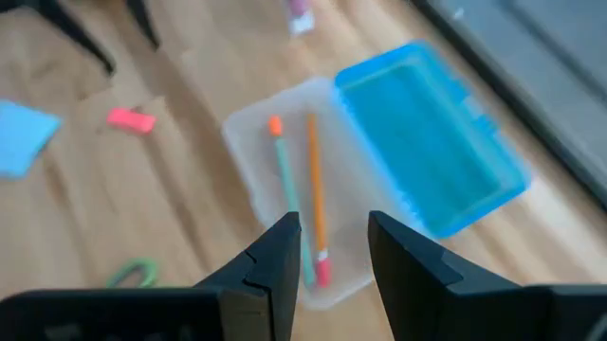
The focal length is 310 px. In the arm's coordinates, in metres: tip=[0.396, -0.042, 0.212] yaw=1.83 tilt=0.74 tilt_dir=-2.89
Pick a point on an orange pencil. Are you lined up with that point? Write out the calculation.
Orange pencil: at (323, 265)
Where the gripper would land, going straight down: (318, 271)
Offset right in the picture: about 0.005 m
Offset up in the picture: about 0.005 m
Picture right, in the arm's axes = (cos(yaw), sin(yaw)) = (cos(1.83), sin(1.83)) = (-0.256, 0.967)
Picture up, in the arm's axes = (-sin(yaw), cos(yaw)) = (-0.967, -0.256)
Move = offset right * picture right + offset up * picture up = 0.005 * (-0.256, 0.967) + 0.005 * (-0.967, -0.256) = (-0.006, 0.004) m
Goal = tip + move = (0.396, -0.042) + (-0.006, 0.004) = (0.390, -0.038) m
Distance to move = sqrt((-0.006)^2 + 0.004^2) = 0.007 m
Lined up (within 0.02 m)? 0.007 < 0.02, so yes
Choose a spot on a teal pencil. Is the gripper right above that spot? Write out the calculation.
Teal pencil: at (275, 123)
Where the gripper would land, going straight down: (318, 271)
Offset right in the picture: about -0.049 m
Offset up in the picture: about 0.164 m
Picture right, in the arm's axes = (cos(yaw), sin(yaw)) = (cos(1.83), sin(1.83)) = (-0.256, 0.967)
Picture up, in the arm's axes = (-sin(yaw), cos(yaw)) = (-0.967, -0.256)
Move = offset right * picture right + offset up * picture up = -0.049 * (-0.256, 0.967) + 0.164 * (-0.967, -0.256) = (-0.146, -0.089) m
Goal = tip + move = (0.396, -0.042) + (-0.146, -0.089) = (0.250, -0.131) m
Distance to move = sqrt((-0.146)^2 + (-0.089)^2) = 0.171 m
Lined up (within 0.02 m)? 0.171 >= 0.02, so no
